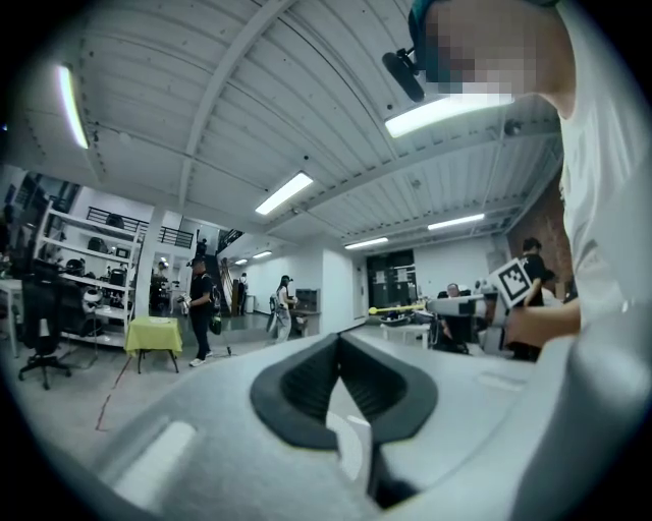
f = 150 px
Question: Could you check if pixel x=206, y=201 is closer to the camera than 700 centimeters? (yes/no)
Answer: yes

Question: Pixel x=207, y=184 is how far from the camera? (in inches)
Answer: Pixel x=207, y=184 sits 89.5 inches from the camera.

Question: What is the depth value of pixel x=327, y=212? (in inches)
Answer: Relative to the camera, pixel x=327, y=212 sits at a depth of 141.0 inches.

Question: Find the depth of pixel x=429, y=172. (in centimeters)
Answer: From where the picture was taken, pixel x=429, y=172 is about 216.1 centimeters away.

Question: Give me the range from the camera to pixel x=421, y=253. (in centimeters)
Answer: From where the picture was taken, pixel x=421, y=253 is about 506.3 centimeters away.

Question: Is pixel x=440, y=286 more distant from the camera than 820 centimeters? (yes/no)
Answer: no

